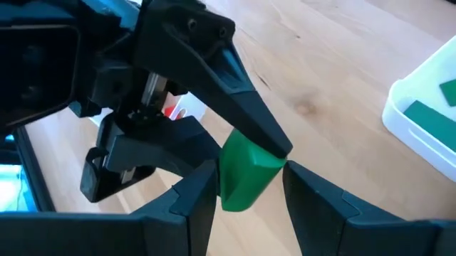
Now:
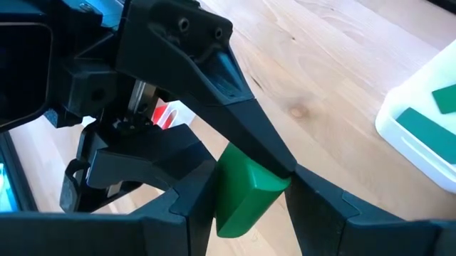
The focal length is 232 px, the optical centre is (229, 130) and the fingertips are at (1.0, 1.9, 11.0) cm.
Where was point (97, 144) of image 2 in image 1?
[115, 132]
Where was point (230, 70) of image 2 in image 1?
[233, 65]
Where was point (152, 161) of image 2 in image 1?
[164, 146]
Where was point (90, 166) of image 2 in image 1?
[108, 152]
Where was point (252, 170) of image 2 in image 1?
[252, 150]
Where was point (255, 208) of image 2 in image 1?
[256, 183]
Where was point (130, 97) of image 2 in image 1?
[143, 91]
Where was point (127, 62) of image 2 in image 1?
[143, 57]
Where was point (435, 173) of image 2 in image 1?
[445, 166]
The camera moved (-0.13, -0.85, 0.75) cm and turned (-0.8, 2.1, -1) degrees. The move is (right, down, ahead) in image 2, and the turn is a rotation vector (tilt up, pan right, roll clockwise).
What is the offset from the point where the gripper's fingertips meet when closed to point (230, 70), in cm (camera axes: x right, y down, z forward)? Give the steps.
In image 1: (233, 65)
Lens distortion: small
Without the rotation = (233, 65) rotated by (0.8, -2.1, 1) degrees = (226, 62)
Parallax in y = 62 − 70 = -8 px, too small to triangulate
Depth by eye ≈ 11.2 cm
Right of the camera = (x − centre x) × depth / focal length = (230 − 229) × 11.2 / 232 = 0.0 cm
Down from the camera = (y − centre y) × depth / focal length = (70 − 130) × 11.2 / 232 = -2.9 cm
Offset = (right, down, depth) − fingertips = (0.0, -2.9, 11.2) − (1.0, 1.9, 11.0) = (-1.0, -4.8, 0.2) cm
Would closing now pinch that exact spot? no
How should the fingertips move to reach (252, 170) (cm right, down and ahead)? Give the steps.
In image 1: (252, 150)
Lens distortion: small
Without the rotation = (252, 150) rotated by (0.8, -2.1, 1) degrees = (243, 147)
Parallax in y = 147 − 170 = -23 px
Pixels from centre = 147 − 130 = 17 px
Depth = (focal length × move down − pixels from centre × move ahead) / parallax = (232 × (-0.85) − 17 × 0.75) / (-23) = (-197.2 − 12.75) / (-23) = -209.95 / (-23) = 9.1 cm
Right of the camera = (x − centre x) × depth / focal length = (252 − 229) × 9.1 / 232 = 0.9 cm
Down from the camera = (y − centre y) × depth / focal length = (170 − 130) × 9.1 / 232 = 1.6 cm
Offset = (right, down, depth) − fingertips = (0.9, 1.6, 9.1) − (1.0, 1.9, 11.0) = (-0.1, -0.3, -1.9) cm
Would closing now pinch that exact spot? yes
